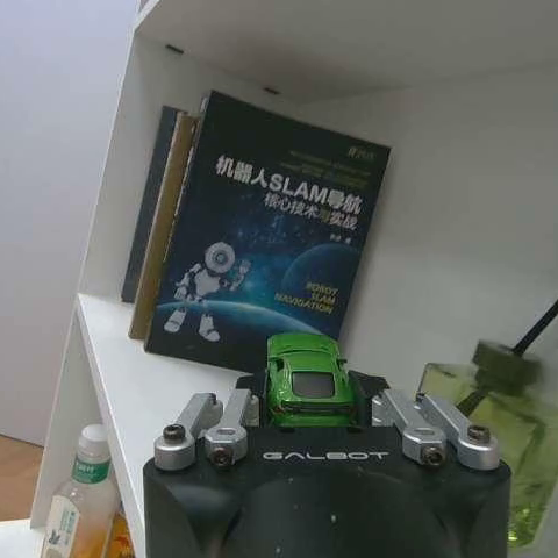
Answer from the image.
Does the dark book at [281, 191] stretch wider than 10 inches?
no
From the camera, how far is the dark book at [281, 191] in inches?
about 16.3 inches
